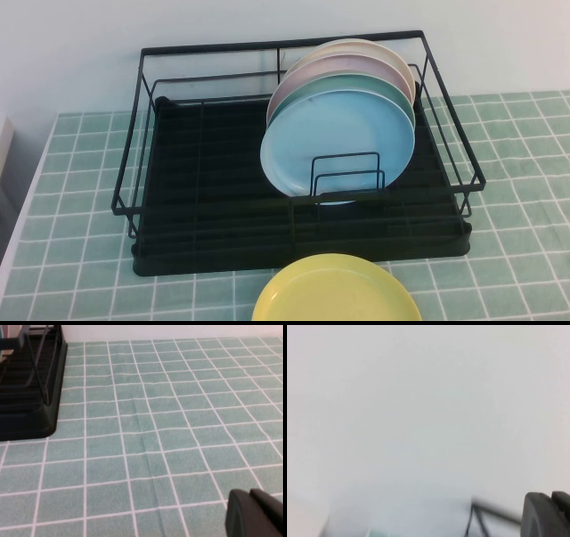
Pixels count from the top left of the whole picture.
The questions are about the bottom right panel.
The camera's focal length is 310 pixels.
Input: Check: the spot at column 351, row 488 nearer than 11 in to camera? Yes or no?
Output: no
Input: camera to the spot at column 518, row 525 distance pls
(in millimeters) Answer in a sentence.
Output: The spot at column 518, row 525 is at a depth of 599 mm.
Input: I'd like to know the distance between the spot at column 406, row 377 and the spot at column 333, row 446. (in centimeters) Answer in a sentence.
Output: From the spot at column 406, row 377 to the spot at column 333, row 446 it is 18.1 cm.
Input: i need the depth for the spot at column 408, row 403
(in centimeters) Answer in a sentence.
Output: The spot at column 408, row 403 sits 53.4 cm from the camera.
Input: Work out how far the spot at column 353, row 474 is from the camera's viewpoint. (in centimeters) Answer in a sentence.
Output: Looking through the camera, the spot at column 353, row 474 is about 57.3 cm away.
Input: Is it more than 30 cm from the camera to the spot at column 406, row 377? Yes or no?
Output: yes
